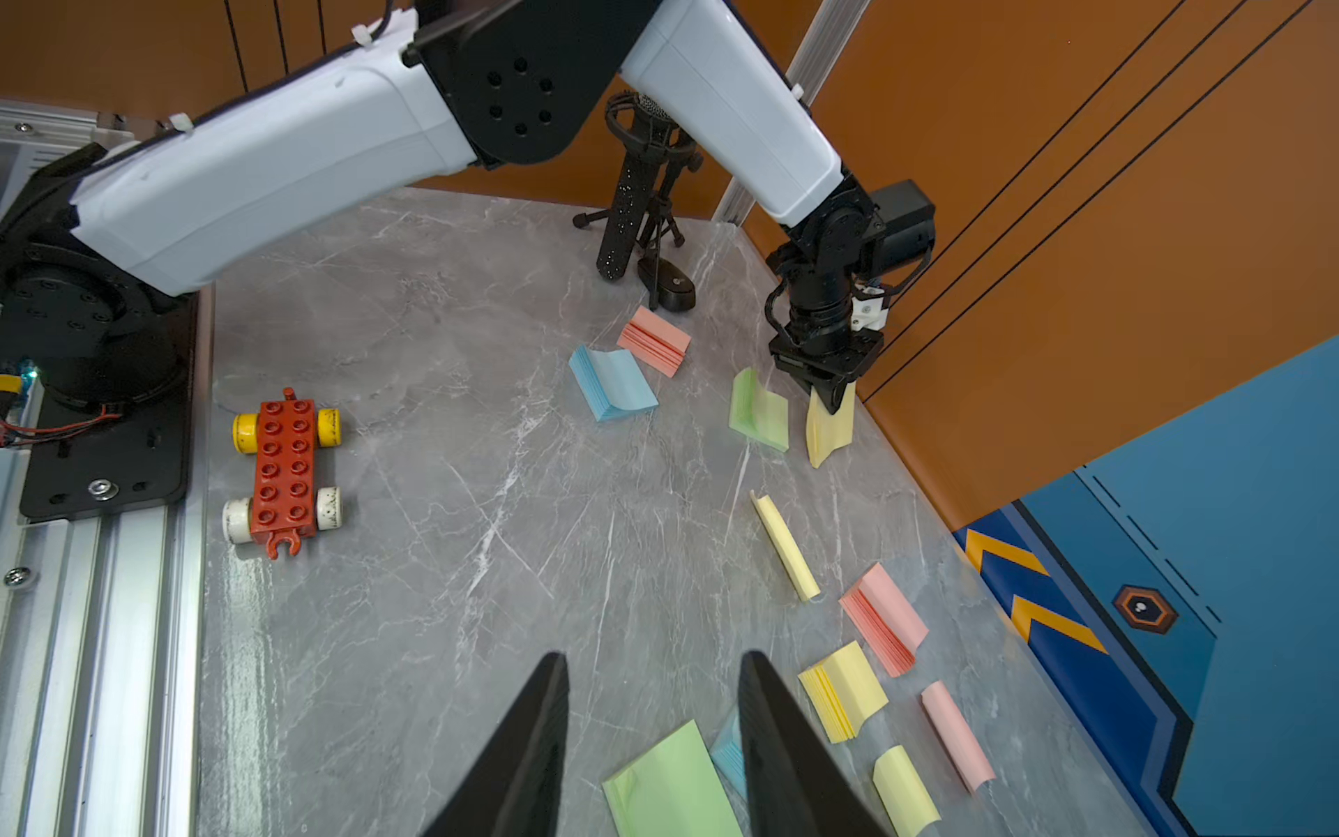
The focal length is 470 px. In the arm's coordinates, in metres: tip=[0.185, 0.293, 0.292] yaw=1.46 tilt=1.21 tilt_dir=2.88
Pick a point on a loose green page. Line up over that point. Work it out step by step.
Loose green page: at (675, 787)
Going straight down, the gripper lands at: (487, 788)
Gap right in the image ≈ 0.122 m
Gap up in the image ≈ 0.005 m
Image right, in the arm's axes = (cos(yaw), sin(yaw)) = (cos(1.46), sin(1.46)) = (0.111, 0.994)
Image up, in the arm's axes = (-sin(yaw), cos(yaw)) = (-0.994, 0.111)
Move = gap right × image right + gap up × image up = 0.122 × (0.111, 0.994) + 0.005 × (-0.994, 0.111) = (0.009, 0.122) m
Goal = tip + move = (0.185, 0.293) + (0.009, 0.122) = (0.194, 0.415) m
Length of the move = √(0.009² + 0.122²) = 0.122 m
Lined up before the move (within 0.02 m)? 0.122 ≥ 0.02, so no
